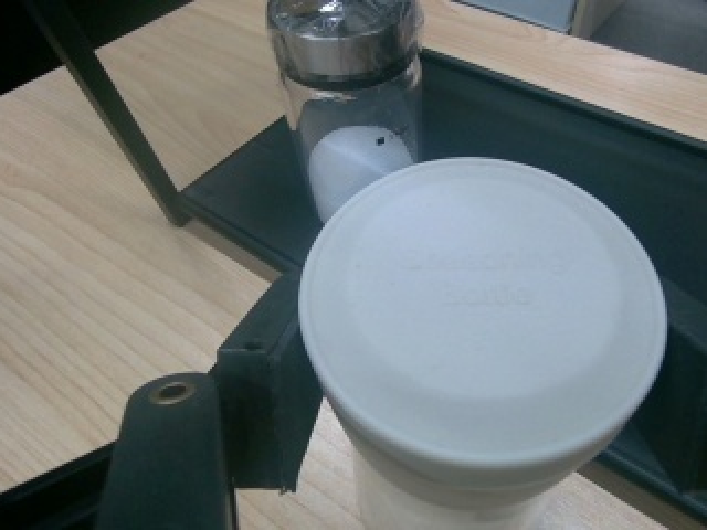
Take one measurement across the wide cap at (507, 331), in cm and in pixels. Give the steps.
Physical size ≈ 5.8 cm
Endpoints: (325, 394), (660, 279)
Apparent size = √((660 - 325)² + (394 - 279)²) = 354 px
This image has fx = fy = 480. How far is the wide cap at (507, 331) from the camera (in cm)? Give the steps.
Depth = focal length × physical size / apparent size = 480 × 5.8 / 354 = 7.9 cm
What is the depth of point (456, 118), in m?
0.40
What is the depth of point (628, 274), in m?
0.08
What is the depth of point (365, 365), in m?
0.07
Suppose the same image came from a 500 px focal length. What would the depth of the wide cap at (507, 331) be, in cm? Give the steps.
Depth = focal length × physical size / apparent size = 500 × 5.8 / 354 = 8.2 cm
